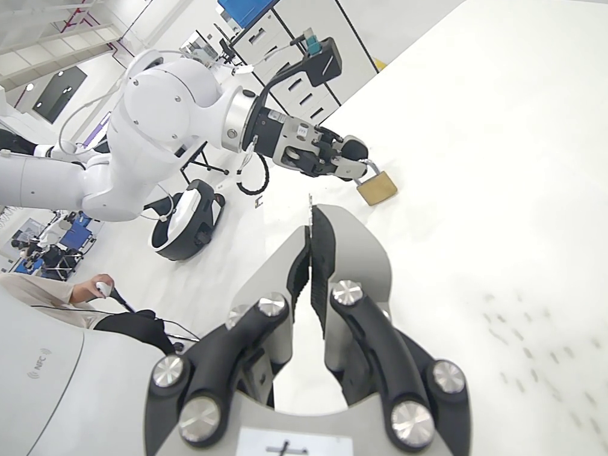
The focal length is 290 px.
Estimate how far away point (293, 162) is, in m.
0.344
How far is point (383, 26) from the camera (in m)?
2.743
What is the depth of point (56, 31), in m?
4.676
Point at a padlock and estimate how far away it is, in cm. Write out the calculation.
Location: (378, 187)
Edges: (359, 192), (384, 172)
Apparent span = √((384 − 359)² + (192 − 172)²) = 32 px
Actual span ≈ 4.0 cm
Depth = focal length × actual span ÷ apparent span = 290 × 4.0 ÷ 32 = 36.2 cm
